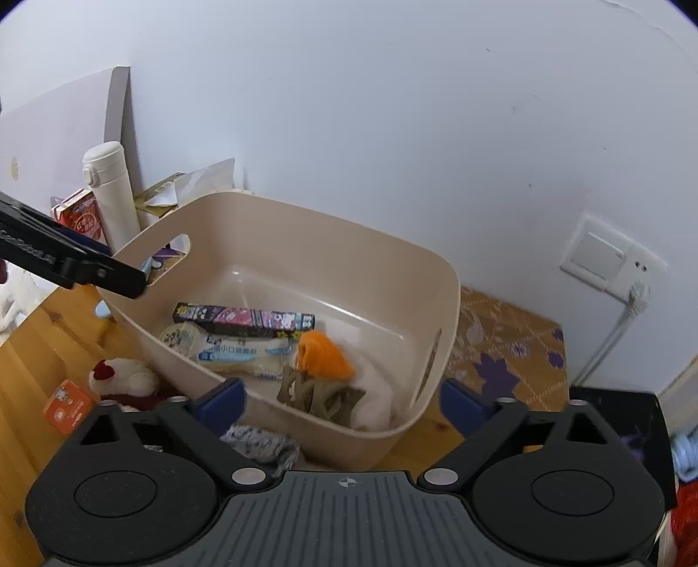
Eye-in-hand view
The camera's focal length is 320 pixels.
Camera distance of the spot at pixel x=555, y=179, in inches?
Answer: I'd say 12.4 in.
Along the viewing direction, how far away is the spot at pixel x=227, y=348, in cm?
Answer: It's about 31.5 cm away.
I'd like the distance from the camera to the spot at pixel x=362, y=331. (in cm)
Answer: 36.6 cm.
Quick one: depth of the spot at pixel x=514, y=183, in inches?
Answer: That's 13.4 in.
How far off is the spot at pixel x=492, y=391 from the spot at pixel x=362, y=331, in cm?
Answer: Somewhere around 16.5 cm.
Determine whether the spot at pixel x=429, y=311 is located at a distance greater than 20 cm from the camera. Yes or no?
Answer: Yes
